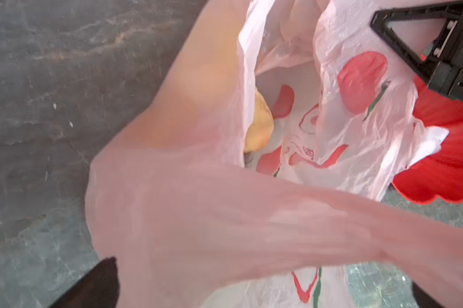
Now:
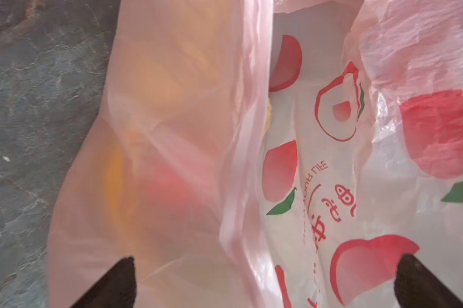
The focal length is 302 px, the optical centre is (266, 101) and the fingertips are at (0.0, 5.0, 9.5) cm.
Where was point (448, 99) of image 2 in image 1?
[363, 57]
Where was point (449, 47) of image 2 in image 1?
[362, 35]
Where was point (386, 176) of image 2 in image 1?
[332, 124]
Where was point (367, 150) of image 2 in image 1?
[321, 112]
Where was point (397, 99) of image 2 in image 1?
[336, 69]
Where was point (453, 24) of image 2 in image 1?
[362, 24]
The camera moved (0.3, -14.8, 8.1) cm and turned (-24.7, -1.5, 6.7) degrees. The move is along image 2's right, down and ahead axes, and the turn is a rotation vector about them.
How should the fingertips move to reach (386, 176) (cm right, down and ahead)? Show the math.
Same point in image 1: (332, 124)
Lens distortion: small
Corrected for the turn = (332, 124) rotated by (24.7, 1.5, -6.7) degrees = (340, -20)
Shift in y = -20 - 176 = -196 px
Pixels from centre = -20 - 101 = -121 px
Depth = (focal length × move down - pixels from centre × move ahead) / shift = (302 × (-14.8) - (-121) × 8.1) / (-196) = (-4469.6 - (-980.1)) / (-196) = -3489.5 / (-196) = 17.8 cm
Right of the camera ≈ 7.1 cm
Down from the camera ≈ 4.1 cm
From the fingertips = (right, down, depth) - fingertips = (7.1, 4.1, 17.8) - (0.0, 5.0, 9.5) = (7.1, -0.9, 8.3) cm
Between the fingers? no
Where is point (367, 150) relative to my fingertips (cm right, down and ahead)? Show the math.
Same point in image 1: (321, 112)
Lens distortion: small
Corrected for the turn = (321, 112) rotated by (24.7, 1.5, -6.7) degrees = (327, -33)
Shift in y = -33 - 150 = -183 px
Pixels from centre = -33 - 101 = -134 px
Depth = (focal length × move down - pixels from centre × move ahead) / shift = (302 × (-14.8) - (-134) × 8.1) / (-183) = (-4469.6 - (-1085.4)) / (-183) = -3384.2 / (-183) = 18.5 cm
Right of the camera ≈ 6.2 cm
Down from the camera ≈ 2.8 cm
From the fingertips = (right, down, depth) - fingertips = (6.2, 2.8, 18.5) - (0.0, 5.0, 9.5) = (6.2, -2.2, 9.0) cm
Between the fingers? no
